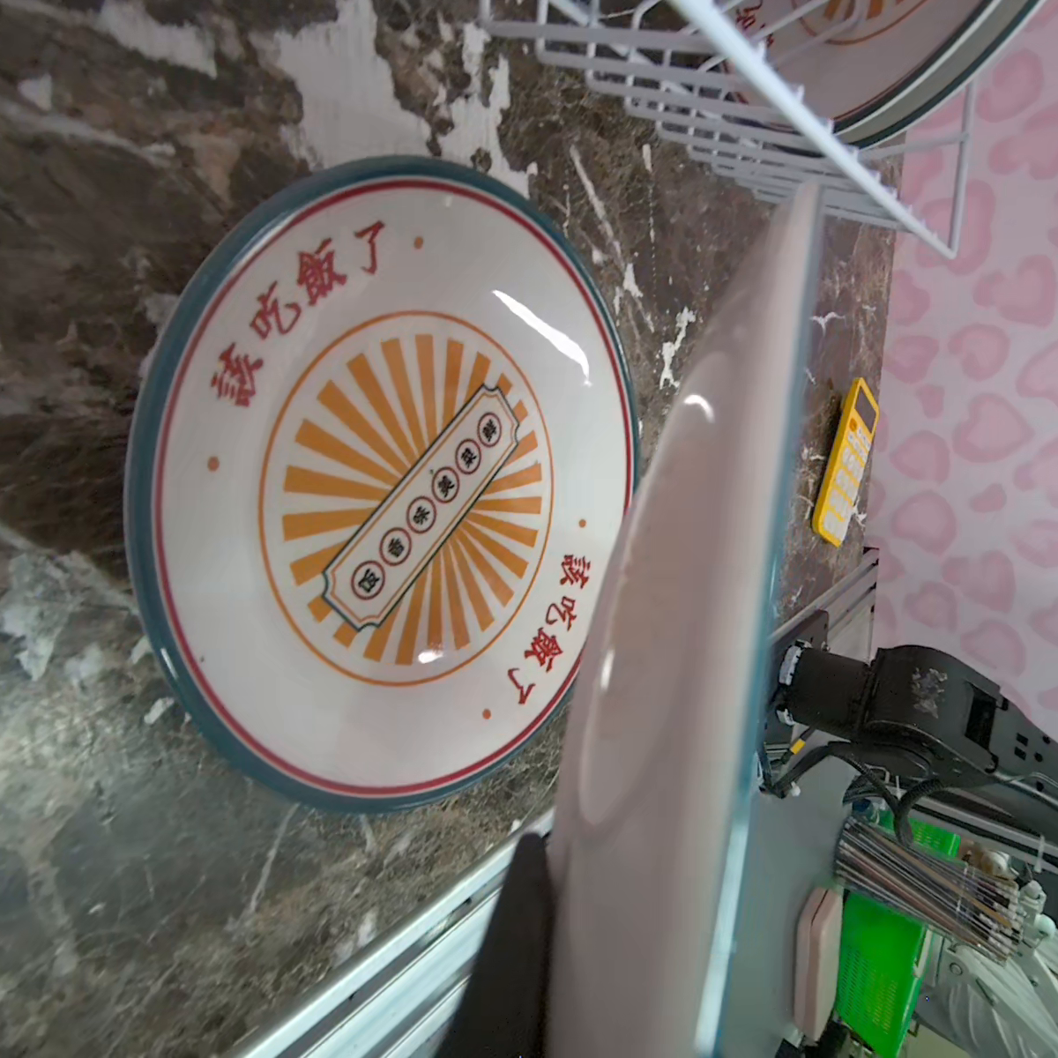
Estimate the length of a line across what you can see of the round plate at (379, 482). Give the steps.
Real size ≈ 17.7 cm
Edge pixels: (278, 789), (470, 170)
Size in pixels = sqrt((470 - 278)^2 + (789 - 170)^2) = 648 px
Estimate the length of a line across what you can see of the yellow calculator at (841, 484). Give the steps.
Real size ≈ 14.3 cm
Edge pixels: (827, 539), (868, 387)
Size in pixels = sqrt((868 - 827)^2 + (539 - 387)^2) = 157 px
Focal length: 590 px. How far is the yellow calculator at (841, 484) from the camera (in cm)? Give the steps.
Depth = focal length * real size / size in pixels = 590 * 14.3 / 157 = 53.7 cm
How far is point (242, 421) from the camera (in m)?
0.16
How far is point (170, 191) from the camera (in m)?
0.15
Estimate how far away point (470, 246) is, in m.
0.20
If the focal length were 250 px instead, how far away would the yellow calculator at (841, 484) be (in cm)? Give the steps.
Depth = focal length * real size / size in pixels = 250 * 14.3 / 157 = 22.8 cm
